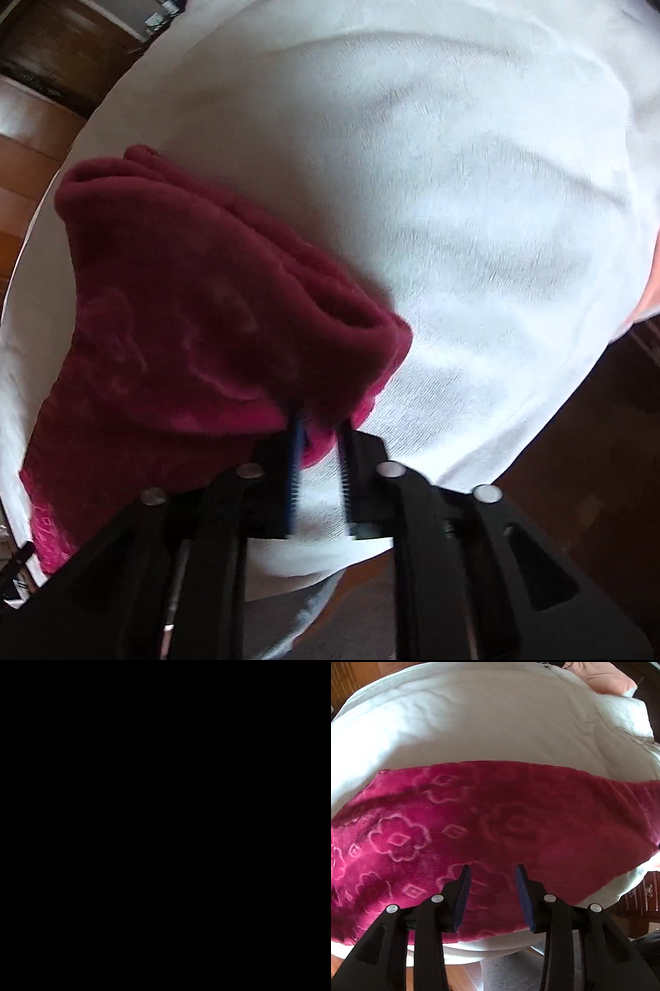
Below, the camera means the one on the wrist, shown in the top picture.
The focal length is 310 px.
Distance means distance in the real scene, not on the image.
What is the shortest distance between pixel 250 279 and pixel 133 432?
0.290ft

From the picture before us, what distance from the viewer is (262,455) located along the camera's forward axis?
81 millimetres

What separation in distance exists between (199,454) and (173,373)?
0.04m

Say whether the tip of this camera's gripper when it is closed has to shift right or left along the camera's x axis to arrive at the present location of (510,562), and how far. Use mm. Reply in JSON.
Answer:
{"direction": "right", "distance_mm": 43}

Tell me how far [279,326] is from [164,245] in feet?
0.17

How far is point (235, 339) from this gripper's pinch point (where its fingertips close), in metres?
0.05

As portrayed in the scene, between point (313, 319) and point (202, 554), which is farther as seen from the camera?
point (313, 319)

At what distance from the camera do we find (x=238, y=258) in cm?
10.0

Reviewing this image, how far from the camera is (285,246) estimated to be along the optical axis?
0.360 feet

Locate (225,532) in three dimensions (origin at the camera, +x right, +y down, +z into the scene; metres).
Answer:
(-0.021, 0.042, 0.053)

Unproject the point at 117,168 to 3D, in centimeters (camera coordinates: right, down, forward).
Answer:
(-8.9, -6.8, 9.7)

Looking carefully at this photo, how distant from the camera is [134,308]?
0.11 metres

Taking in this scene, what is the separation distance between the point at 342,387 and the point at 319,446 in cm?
2.8

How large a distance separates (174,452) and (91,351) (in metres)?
0.06

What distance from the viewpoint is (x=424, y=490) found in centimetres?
6.6

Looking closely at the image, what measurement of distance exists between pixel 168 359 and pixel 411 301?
0.10 meters

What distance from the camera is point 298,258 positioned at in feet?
0.36

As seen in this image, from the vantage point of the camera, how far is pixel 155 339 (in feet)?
0.37

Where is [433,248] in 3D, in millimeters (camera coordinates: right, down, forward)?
(42, -33, 119)

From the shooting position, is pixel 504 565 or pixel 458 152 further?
pixel 458 152

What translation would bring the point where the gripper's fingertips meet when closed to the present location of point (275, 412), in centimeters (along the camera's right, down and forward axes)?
(-1.7, -0.6, -1.4)

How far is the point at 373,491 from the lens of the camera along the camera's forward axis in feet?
0.23

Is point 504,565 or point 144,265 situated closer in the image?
point 504,565

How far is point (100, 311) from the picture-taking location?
0.11 metres
